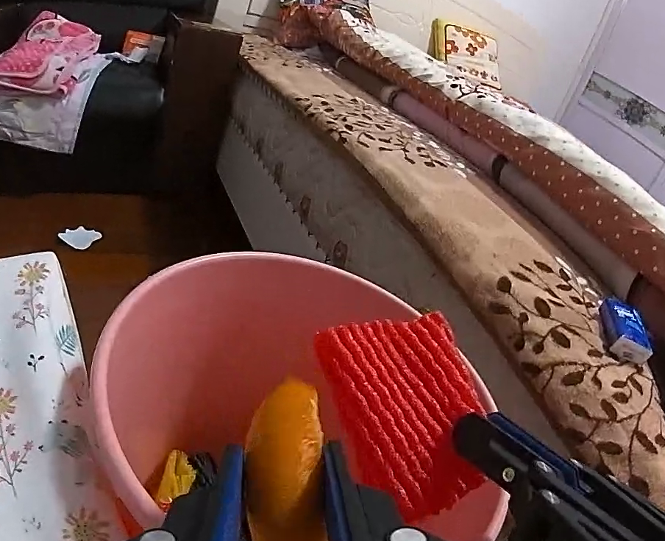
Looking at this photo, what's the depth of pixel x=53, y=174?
roughly 1084 mm
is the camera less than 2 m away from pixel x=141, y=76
yes
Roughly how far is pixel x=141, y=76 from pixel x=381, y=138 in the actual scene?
roughly 777 mm
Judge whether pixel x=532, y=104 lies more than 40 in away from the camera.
yes
